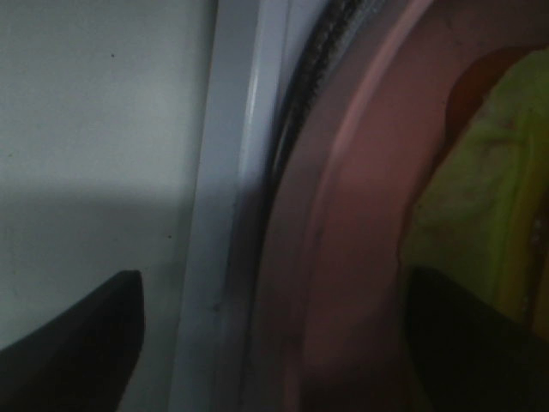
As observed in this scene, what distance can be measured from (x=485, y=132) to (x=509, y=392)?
70 mm

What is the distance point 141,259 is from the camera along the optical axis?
0.148 metres

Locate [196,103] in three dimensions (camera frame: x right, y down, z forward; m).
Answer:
(-0.028, -0.030, 0.150)

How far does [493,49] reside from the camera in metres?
0.127

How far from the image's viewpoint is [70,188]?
0.135 meters

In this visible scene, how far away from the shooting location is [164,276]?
0.152 m

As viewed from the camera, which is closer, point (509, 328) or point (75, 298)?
point (509, 328)

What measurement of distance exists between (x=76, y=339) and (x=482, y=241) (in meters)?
0.101

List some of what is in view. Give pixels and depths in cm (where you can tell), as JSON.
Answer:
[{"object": "plate", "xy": [360, 215]}, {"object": "sandwich", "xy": [480, 190], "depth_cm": 11.9}]

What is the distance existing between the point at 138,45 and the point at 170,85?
16mm

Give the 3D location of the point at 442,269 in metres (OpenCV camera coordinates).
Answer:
(0.047, 0.023, 0.122)

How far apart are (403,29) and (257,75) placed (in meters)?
0.041

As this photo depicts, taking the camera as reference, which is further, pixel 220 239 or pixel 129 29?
pixel 129 29

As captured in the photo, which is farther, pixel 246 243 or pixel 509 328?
pixel 246 243

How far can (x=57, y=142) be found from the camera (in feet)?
0.430

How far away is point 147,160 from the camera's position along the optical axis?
0.475 feet

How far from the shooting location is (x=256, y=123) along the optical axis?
109 mm

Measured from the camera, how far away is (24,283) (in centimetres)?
13.1
